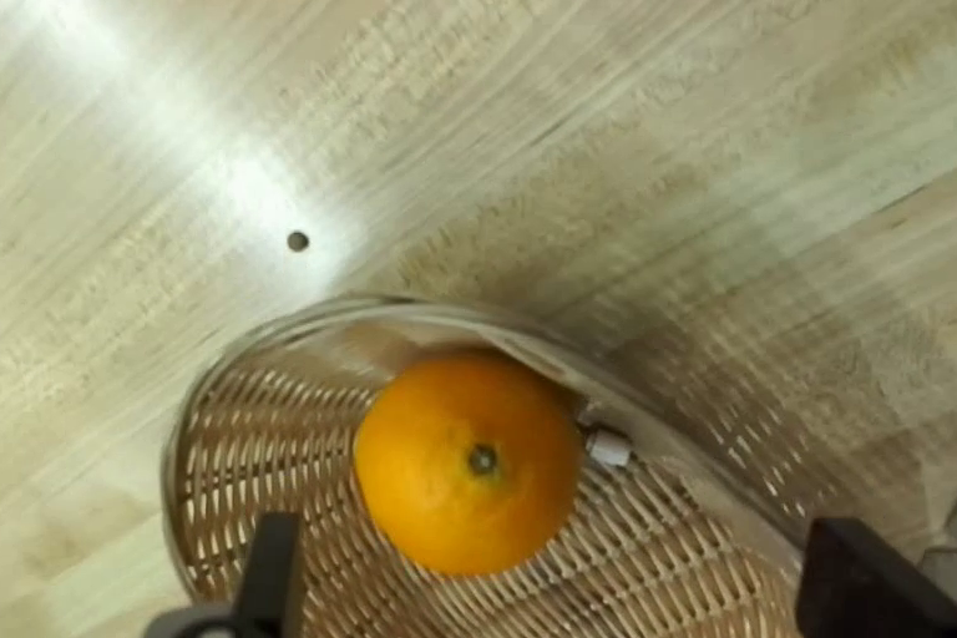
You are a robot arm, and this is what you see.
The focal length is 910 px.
**Please work out how wide the orange fruit at (465, 452) is.**
5.5 centimeters.

**For this image, determine the depth of the orange fruit at (465, 452).**
21.0 centimeters.

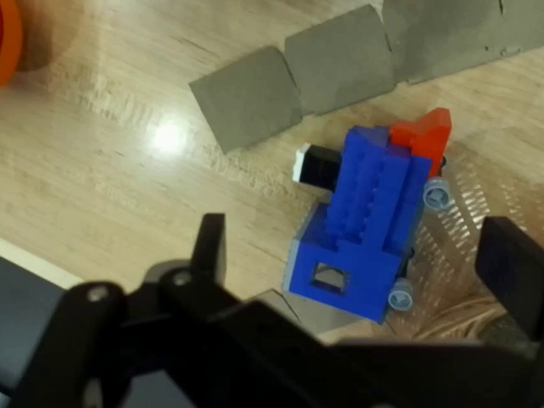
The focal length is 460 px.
**Please work out how wide the cardboard strip at (338, 53) is.**
4.9 centimeters.

**For this image, determine the depth of the cardboard strip at (338, 53).**
23.5 centimeters.

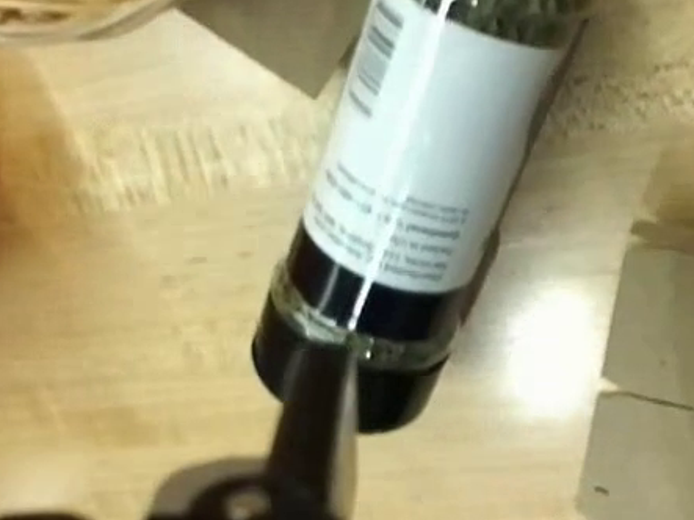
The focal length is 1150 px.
**Please work out how wide the white label at (440, 96) is.**
4.2 centimeters.

**For this image, determine the depth of the white label at (440, 96).**
24.2 centimeters.

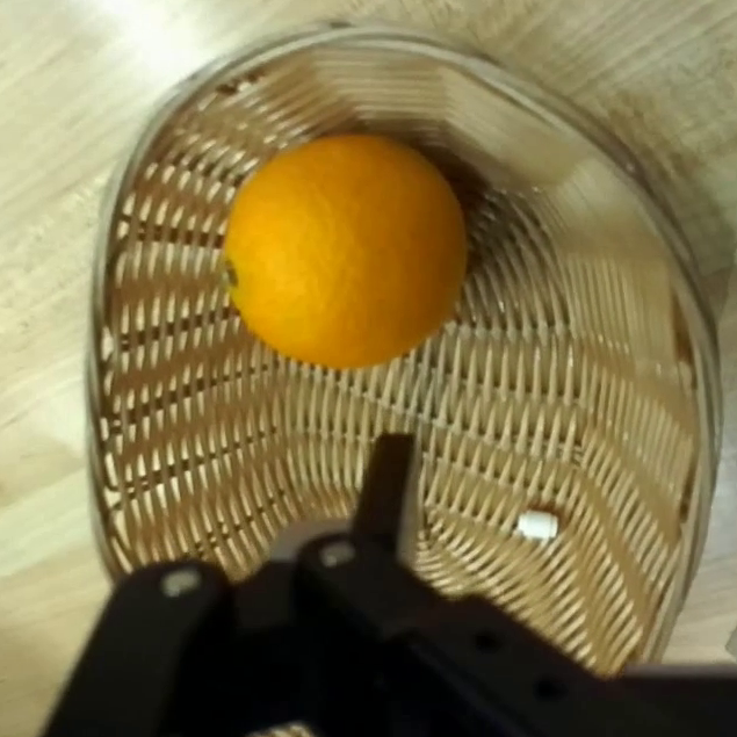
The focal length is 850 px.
**Please work out how wide the orange at (347, 244) is.**
5.5 centimeters.

**For this image, determine the depth of the orange at (347, 244).**
18.3 centimeters.

